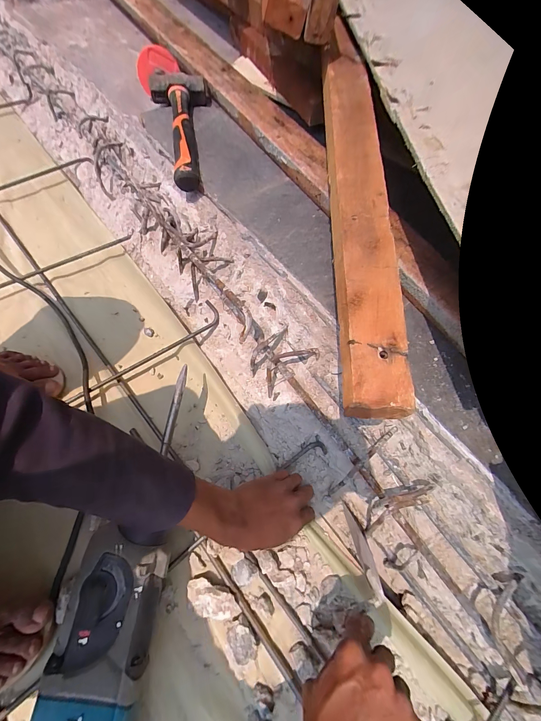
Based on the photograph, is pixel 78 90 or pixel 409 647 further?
pixel 78 90

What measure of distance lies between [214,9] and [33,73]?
454 millimetres

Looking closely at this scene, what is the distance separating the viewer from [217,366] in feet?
1.635

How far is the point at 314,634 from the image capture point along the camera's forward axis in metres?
0.342

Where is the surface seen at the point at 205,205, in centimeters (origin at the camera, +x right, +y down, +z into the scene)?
(-10.7, -25.6, 47.5)

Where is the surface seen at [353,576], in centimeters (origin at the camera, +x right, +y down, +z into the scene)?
(10.8, 28.0, 37.3)

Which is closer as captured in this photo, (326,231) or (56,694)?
(56,694)

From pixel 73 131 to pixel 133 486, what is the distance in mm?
813

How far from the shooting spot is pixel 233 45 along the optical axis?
2.191ft

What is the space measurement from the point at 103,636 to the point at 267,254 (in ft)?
1.530

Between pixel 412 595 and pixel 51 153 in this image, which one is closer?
pixel 412 595

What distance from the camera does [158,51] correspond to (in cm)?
51.8

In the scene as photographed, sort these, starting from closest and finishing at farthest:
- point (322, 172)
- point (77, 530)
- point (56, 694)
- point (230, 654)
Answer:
point (56, 694)
point (230, 654)
point (77, 530)
point (322, 172)

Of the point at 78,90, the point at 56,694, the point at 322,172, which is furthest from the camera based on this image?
the point at 78,90

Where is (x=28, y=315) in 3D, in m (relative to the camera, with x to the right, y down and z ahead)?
(-0.419, -0.077, 0.497)

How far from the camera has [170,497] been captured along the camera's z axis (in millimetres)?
253

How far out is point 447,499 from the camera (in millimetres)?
349

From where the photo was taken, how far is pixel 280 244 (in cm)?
43.5

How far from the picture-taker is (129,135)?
55.1 centimetres

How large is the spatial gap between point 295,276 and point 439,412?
0.827 feet

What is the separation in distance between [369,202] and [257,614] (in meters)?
0.494

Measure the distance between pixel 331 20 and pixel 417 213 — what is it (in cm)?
27.6

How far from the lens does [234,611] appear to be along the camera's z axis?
0.351m
